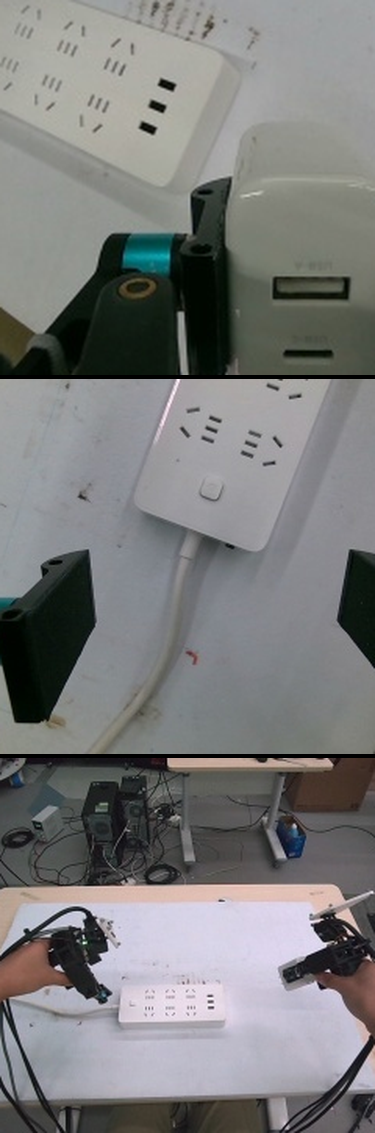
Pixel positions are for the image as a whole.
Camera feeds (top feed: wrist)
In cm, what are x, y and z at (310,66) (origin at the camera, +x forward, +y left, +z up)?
(26.0, -7.4, 7.3)

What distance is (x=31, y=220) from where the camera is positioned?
0.338m

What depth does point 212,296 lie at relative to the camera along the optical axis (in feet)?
0.262

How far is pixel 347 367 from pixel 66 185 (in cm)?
27.3

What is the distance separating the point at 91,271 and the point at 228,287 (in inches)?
9.49

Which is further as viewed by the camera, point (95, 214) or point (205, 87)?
point (95, 214)

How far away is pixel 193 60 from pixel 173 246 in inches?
7.63

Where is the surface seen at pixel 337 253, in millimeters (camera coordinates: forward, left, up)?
(77, -27, -12)

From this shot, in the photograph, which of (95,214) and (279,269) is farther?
(95,214)

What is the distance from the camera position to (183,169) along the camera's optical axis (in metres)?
0.265

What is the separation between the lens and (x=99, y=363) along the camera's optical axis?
5.7 cm

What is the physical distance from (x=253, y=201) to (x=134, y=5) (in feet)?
0.928

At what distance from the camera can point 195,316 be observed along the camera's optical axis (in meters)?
0.082

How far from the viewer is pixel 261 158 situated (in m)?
0.084

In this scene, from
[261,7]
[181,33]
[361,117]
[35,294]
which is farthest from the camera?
[35,294]

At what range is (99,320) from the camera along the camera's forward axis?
0.066 meters

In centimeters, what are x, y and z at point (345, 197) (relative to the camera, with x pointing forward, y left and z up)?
(7.4, -2.7, -0.2)

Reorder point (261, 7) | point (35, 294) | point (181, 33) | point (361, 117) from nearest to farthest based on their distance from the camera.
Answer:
point (361, 117), point (261, 7), point (181, 33), point (35, 294)

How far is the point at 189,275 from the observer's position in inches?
3.13

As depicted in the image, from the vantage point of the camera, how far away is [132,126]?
0.275 meters

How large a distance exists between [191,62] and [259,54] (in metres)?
0.046

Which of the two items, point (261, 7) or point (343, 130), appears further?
point (261, 7)

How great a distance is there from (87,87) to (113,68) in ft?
0.072
